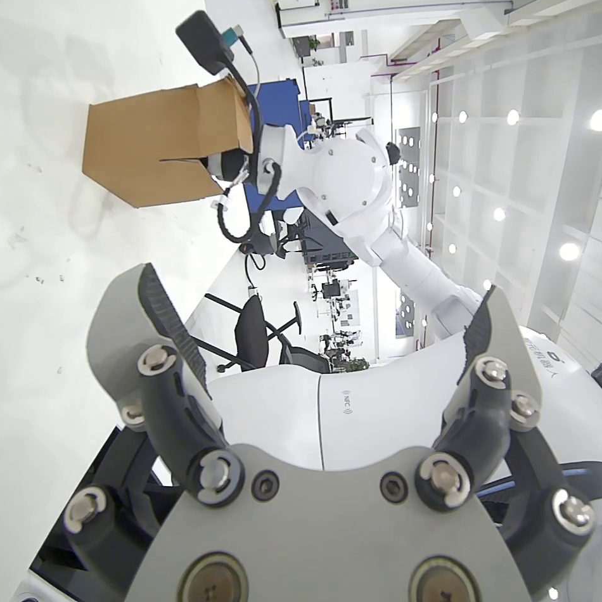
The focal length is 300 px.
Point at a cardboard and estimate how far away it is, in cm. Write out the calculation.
Location: (145, 142)
Edges: (156, 91), (177, 201)
Apparent size = sqrt((177 - 156)^2 + (201 - 91)^2) = 112 px
Actual size: about 11.0 cm
Depth = focal length * actual size / apparent size = 300 * 11.0 / 112 = 29.5 cm
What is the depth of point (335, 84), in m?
6.075
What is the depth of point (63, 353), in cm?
24.5
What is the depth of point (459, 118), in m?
5.619
